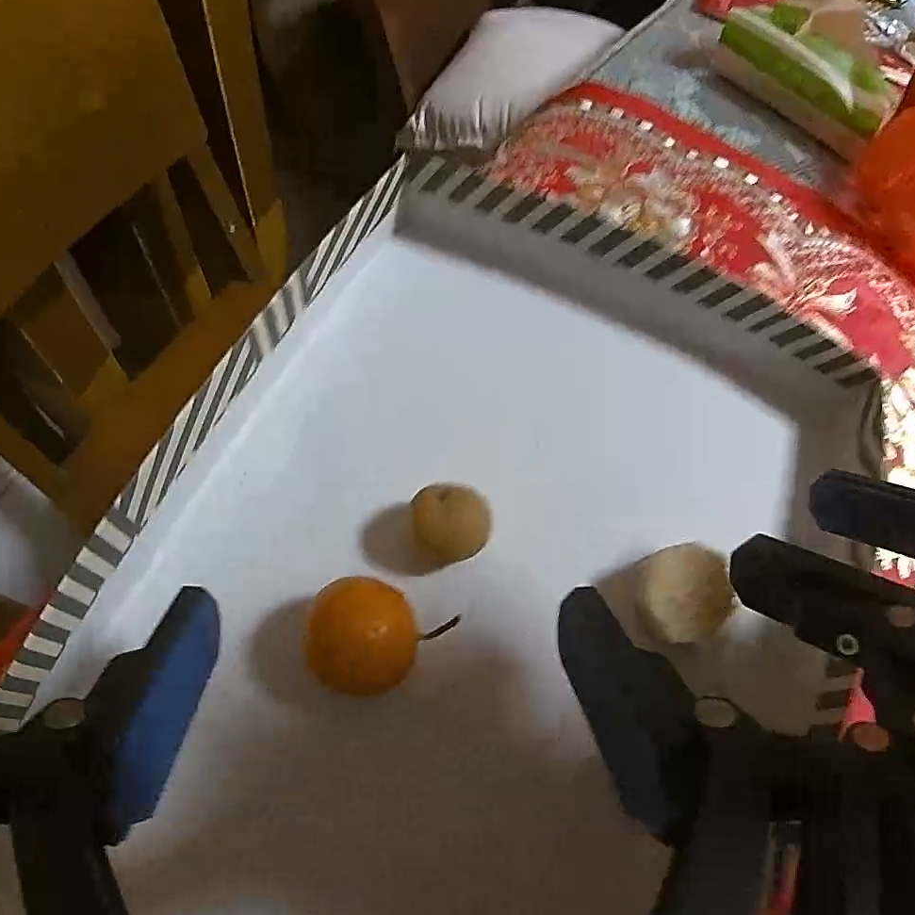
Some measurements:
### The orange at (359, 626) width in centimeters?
Roughly 3.0 centimeters.

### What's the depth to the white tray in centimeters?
Roughly 13.9 centimeters.

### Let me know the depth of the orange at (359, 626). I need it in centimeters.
Roughly 14.5 centimeters.

